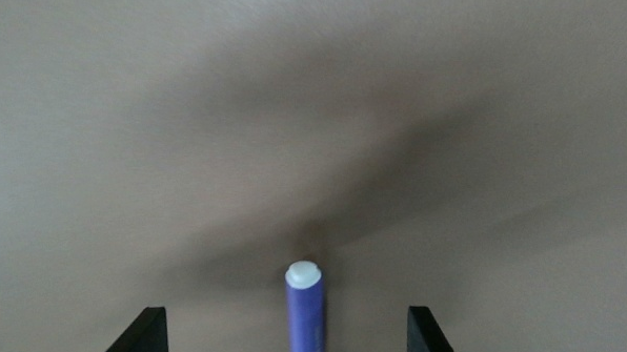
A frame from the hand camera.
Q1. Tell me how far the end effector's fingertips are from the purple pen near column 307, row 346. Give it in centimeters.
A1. 3.2cm away.

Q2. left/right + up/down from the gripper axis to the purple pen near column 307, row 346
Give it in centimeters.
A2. It's 0.8cm to the right and 2.4cm down.

